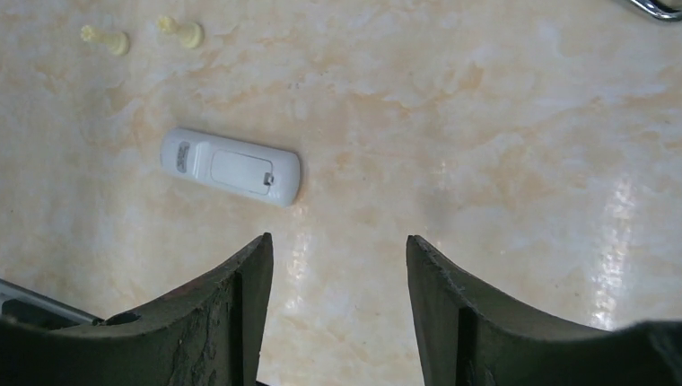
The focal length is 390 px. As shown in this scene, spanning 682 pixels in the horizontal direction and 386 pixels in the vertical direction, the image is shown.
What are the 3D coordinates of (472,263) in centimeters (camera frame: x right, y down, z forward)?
(9.3, 5.0, 27.4)

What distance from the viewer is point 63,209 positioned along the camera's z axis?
0.448m

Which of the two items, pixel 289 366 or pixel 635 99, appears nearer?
pixel 635 99

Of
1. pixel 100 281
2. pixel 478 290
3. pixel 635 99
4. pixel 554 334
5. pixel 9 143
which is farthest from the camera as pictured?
pixel 9 143

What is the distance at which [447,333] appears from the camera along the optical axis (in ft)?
0.295

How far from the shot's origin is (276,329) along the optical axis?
0.342 m

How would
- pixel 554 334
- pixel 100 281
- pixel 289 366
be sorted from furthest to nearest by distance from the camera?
pixel 100 281 → pixel 289 366 → pixel 554 334

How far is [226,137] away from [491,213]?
233 millimetres

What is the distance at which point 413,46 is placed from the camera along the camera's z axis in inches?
11.09

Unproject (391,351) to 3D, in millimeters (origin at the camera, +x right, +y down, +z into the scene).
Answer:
(39, 123, 302)

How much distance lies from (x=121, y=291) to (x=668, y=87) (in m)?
0.501

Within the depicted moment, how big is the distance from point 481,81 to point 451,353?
0.731 feet

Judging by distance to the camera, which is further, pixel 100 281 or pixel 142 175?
pixel 100 281

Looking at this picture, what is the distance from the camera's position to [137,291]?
408mm

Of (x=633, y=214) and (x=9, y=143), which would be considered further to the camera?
(x=9, y=143)

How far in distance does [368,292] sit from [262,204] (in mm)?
118

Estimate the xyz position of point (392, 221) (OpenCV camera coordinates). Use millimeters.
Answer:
(39, 21, 295)

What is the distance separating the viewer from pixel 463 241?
0.903 feet

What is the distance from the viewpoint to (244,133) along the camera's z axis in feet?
1.129

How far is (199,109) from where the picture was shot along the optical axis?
1.188ft

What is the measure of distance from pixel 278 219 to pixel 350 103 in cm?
11.5

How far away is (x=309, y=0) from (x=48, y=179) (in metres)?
0.374

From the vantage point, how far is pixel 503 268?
266mm
